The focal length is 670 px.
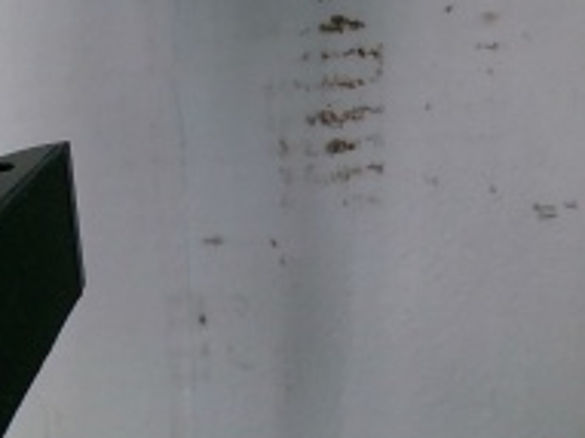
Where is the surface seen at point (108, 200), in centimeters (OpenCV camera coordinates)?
(-7.2, -0.8, 26.1)

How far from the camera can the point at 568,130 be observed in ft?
0.798

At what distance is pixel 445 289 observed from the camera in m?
0.257

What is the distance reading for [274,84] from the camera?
0.813 feet

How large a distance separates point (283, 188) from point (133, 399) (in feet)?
0.349

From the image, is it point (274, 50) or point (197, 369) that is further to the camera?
point (197, 369)

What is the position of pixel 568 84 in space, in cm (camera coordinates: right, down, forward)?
(10.1, -4.9, 24.0)

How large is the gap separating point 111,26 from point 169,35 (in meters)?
0.023

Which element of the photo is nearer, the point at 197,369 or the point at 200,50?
the point at 200,50

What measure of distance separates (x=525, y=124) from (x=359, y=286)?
0.284ft

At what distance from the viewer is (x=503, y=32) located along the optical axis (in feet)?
0.783

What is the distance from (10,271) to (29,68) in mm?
197

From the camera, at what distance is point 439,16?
23.9 centimetres

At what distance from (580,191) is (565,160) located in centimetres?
1.3

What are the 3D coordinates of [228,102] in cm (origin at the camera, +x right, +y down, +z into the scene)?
(-2.4, -4.4, 25.0)

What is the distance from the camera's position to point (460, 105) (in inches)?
9.62

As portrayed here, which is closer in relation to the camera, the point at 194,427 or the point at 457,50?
the point at 457,50

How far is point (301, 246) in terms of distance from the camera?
0.258 m

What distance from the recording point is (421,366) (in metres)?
0.263

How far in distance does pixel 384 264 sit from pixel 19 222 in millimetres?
188

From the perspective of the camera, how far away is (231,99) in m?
0.250
